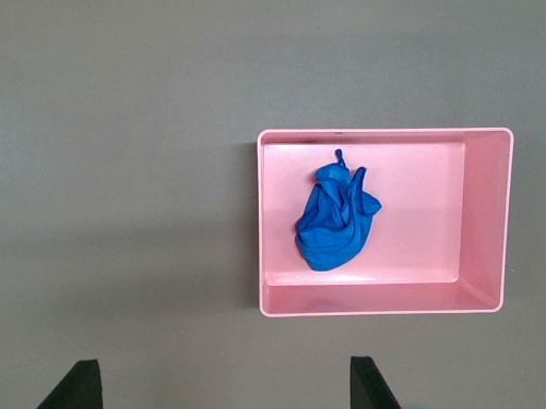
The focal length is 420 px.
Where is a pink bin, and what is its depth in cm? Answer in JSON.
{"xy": [431, 256], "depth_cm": 64.1}
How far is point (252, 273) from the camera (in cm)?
64.1
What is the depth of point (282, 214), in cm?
63.0
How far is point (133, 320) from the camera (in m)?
0.651
